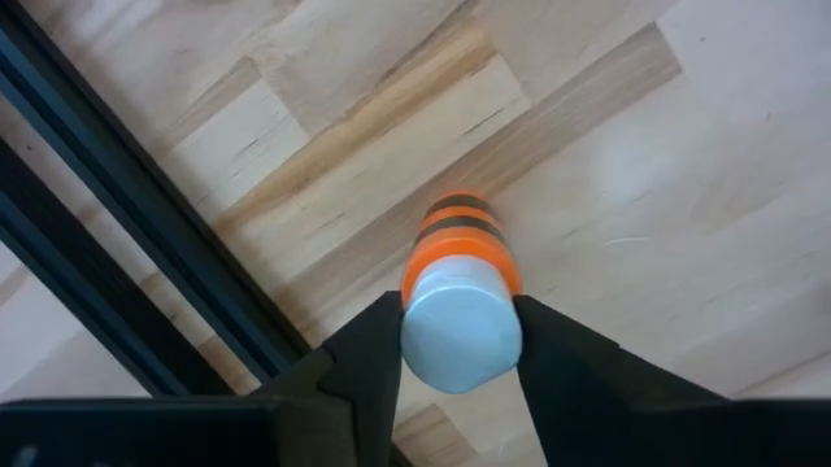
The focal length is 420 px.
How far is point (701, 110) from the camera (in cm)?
16.0
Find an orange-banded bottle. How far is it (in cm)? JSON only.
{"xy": [460, 283], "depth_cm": 9.0}
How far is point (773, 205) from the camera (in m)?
0.167
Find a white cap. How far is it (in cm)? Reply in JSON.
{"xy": [460, 331], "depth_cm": 9.1}
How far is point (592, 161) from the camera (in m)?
0.170
